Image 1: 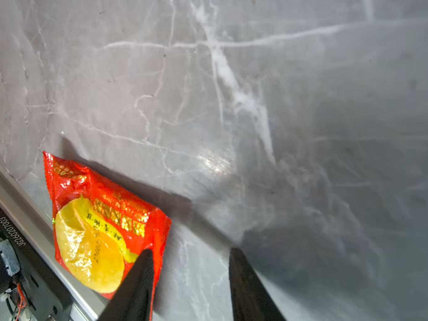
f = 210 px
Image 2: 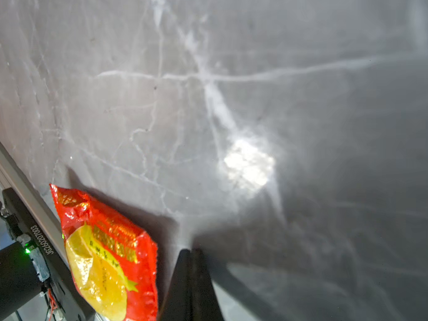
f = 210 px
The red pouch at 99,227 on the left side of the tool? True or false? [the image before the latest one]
true
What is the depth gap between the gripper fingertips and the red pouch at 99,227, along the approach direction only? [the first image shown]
approximately 2.9cm
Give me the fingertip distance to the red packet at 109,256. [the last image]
approximately 5.1cm
